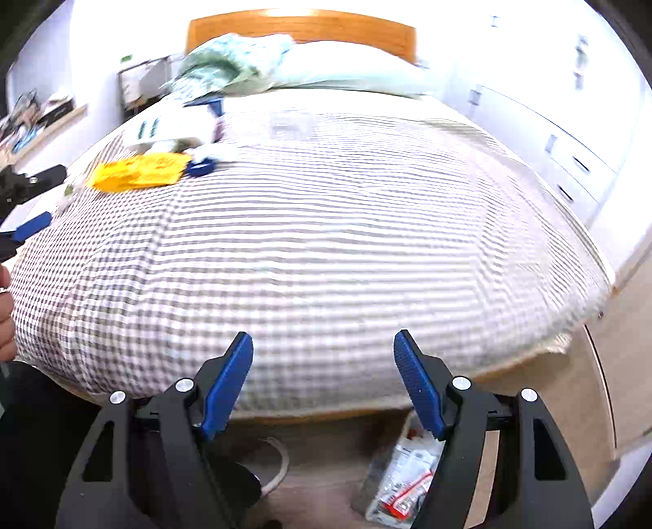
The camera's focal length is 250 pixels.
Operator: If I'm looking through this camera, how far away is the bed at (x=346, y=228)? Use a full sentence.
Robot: The bed at (x=346, y=228) appears at a camera distance of 31.3 centimeters.
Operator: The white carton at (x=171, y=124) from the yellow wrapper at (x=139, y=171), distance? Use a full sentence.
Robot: From the white carton at (x=171, y=124) to the yellow wrapper at (x=139, y=171) it is 11.9 centimeters.
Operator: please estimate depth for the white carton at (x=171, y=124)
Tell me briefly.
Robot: The white carton at (x=171, y=124) sits 36.3 centimeters from the camera.
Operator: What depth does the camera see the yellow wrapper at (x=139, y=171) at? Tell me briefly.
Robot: The yellow wrapper at (x=139, y=171) sits 33.0 centimeters from the camera.
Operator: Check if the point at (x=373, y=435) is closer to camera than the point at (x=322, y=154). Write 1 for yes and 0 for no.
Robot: 0
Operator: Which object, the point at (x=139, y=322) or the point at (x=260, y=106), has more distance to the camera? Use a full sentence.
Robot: From the camera's viewpoint, the farther of the point at (x=139, y=322) and the point at (x=260, y=106) is the point at (x=260, y=106).
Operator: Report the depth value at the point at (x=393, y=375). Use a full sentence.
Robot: From the lens, the point at (x=393, y=375) is about 23.0 centimeters away.
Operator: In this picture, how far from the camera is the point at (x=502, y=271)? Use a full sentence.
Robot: Measured from the camera, the point at (x=502, y=271) is 29.9 centimeters away.
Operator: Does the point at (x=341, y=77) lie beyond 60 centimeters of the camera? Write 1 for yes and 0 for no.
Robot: 1
